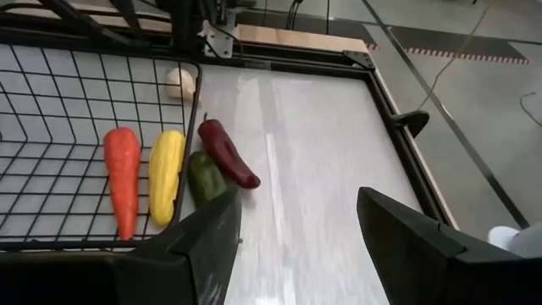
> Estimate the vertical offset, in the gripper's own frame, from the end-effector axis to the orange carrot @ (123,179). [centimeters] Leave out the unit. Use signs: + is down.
8.3
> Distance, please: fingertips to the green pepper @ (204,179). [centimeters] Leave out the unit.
24.5
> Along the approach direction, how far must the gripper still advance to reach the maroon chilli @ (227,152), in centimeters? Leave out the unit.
24.3
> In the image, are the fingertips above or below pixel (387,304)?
above
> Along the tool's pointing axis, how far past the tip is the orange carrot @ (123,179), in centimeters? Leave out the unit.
19.0
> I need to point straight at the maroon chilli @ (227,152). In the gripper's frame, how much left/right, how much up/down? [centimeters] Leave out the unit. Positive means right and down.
-6.7, 7.0
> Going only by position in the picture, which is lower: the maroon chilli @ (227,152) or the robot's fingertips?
the robot's fingertips
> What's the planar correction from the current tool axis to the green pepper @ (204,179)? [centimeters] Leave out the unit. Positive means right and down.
-9.1, 9.1
